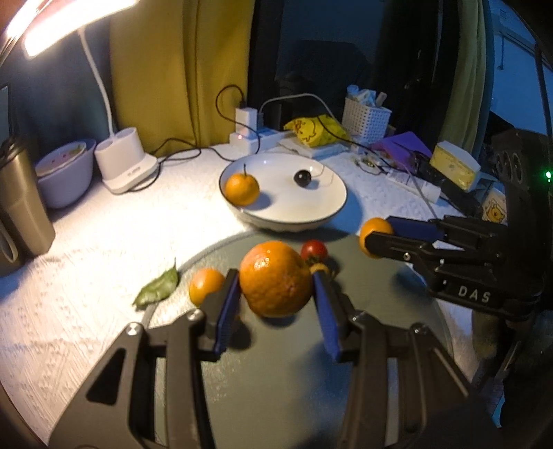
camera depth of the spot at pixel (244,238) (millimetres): 240
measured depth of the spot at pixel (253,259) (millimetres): 107
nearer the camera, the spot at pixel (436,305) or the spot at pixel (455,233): spot at pixel (455,233)
